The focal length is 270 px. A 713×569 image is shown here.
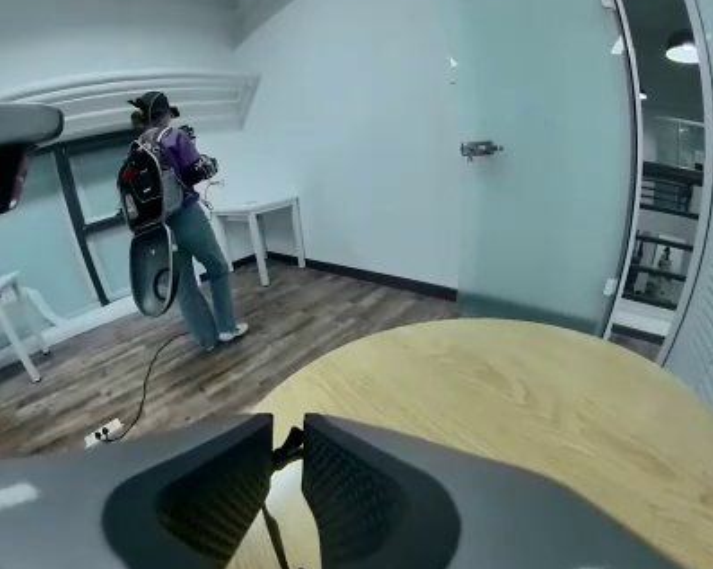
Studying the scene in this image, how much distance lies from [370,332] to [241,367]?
784 mm

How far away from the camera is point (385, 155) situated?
70.12 inches

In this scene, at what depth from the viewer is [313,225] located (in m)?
2.463

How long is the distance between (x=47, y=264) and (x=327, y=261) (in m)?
2.747

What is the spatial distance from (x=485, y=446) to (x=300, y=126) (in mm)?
2454

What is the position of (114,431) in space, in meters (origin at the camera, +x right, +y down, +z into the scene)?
(-1.080, 0.711, 0.840)

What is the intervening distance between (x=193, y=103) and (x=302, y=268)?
81.54 inches

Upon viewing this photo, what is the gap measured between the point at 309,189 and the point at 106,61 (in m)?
2.240

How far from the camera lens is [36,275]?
141.1 cm

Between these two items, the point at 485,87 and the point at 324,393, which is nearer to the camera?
the point at 324,393

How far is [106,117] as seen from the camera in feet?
4.944

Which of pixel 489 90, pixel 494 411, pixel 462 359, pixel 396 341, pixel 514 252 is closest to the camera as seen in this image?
pixel 494 411

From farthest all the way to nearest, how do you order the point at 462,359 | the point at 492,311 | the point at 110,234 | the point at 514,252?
the point at 110,234
the point at 492,311
the point at 514,252
the point at 462,359

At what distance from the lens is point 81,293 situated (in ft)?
5.913

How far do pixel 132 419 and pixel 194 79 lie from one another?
2629mm

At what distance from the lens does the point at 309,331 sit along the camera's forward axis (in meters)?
1.696

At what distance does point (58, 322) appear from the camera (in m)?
1.615

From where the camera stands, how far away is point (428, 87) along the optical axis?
1.413 meters

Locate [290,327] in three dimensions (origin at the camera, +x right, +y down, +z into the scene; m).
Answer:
(-0.431, 0.288, 1.738)

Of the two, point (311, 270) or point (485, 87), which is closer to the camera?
point (485, 87)

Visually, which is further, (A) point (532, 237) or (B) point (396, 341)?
(A) point (532, 237)

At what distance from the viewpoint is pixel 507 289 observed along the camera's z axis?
5.186 ft

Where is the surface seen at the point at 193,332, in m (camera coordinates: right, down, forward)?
(-0.996, 0.309, 1.456)
